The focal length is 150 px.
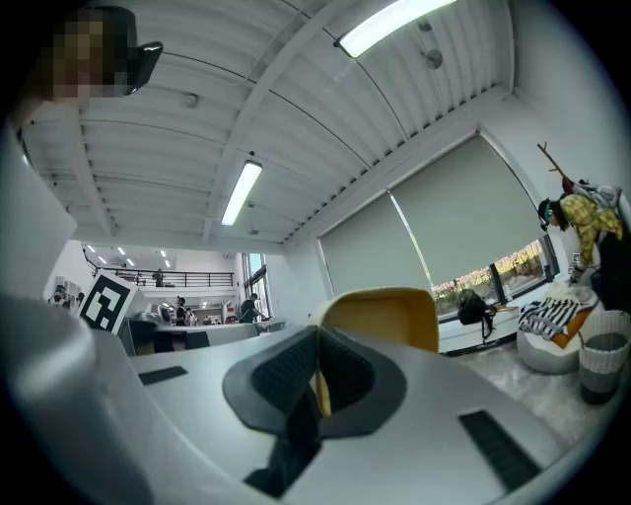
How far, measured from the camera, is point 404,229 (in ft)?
6.728

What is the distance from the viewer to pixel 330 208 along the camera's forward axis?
276.0cm

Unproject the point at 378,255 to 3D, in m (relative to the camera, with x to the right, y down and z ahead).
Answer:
(0.966, 0.062, 2.349)

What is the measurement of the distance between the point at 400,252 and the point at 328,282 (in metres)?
1.532

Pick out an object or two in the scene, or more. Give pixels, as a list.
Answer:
- yellow chair [386, 319]

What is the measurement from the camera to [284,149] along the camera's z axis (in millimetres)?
1559

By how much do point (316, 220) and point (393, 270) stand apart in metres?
1.768

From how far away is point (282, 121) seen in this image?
1.233 m

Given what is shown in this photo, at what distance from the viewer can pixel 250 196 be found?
83.62 inches

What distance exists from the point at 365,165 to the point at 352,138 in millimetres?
575

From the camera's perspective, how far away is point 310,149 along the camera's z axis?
1649 mm

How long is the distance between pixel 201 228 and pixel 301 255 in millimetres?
2196

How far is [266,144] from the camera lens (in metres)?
1.431

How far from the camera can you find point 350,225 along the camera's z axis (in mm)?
2765

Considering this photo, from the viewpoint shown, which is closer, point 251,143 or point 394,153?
point 251,143

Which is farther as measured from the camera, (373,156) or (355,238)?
(355,238)

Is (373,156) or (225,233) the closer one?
(373,156)

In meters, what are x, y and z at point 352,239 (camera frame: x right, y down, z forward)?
(0.615, -0.243, 2.720)
